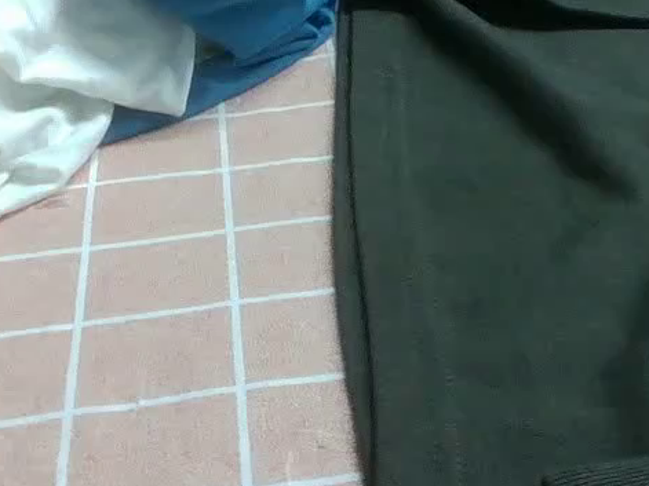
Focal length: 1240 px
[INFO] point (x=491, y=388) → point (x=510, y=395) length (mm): 6
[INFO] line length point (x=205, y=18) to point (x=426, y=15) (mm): 107
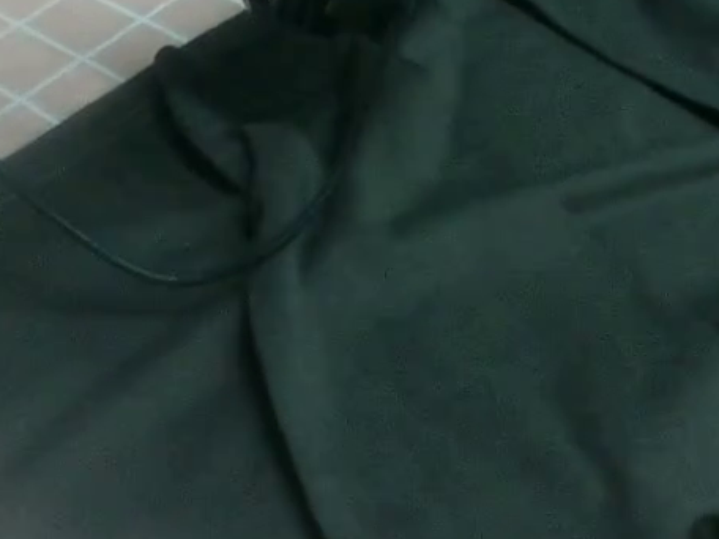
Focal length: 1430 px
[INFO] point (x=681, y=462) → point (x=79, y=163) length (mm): 300
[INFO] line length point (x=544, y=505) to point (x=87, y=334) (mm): 196
